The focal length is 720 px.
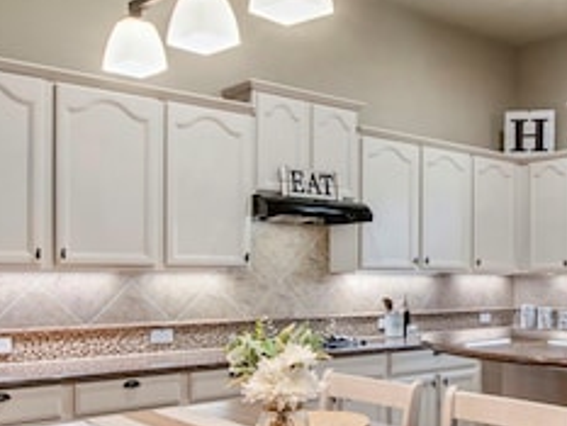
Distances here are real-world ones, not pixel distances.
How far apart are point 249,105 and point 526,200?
8.00 ft

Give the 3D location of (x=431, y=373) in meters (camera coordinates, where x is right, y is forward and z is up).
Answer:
(0.97, 4.51, -1.05)

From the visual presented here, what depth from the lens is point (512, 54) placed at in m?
6.12

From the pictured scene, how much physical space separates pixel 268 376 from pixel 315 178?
9.18ft

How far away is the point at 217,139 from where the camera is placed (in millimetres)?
4191

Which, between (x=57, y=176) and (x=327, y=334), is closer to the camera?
(x=57, y=176)

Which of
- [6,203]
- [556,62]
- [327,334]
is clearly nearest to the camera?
[6,203]

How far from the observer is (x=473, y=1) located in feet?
17.1

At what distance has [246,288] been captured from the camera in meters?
4.59

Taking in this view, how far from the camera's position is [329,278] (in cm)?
495

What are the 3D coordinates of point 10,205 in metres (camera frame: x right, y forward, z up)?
(-1.17, 3.62, 0.01)

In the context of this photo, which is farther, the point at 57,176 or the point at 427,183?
the point at 427,183

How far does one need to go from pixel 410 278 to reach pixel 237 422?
316 centimetres

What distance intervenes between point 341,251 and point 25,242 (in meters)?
1.84

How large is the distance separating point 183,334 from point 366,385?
6.91 feet

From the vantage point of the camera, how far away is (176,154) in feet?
13.3

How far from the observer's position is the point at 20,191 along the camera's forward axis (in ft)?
12.0

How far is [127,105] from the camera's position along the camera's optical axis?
3944 mm

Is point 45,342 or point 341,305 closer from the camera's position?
point 45,342

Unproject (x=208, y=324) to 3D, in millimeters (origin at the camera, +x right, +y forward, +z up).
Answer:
(-412, 4441, -678)

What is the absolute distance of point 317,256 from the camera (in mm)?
4879

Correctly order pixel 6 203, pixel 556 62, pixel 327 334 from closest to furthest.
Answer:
pixel 6 203, pixel 327 334, pixel 556 62

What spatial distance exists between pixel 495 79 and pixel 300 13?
4310mm
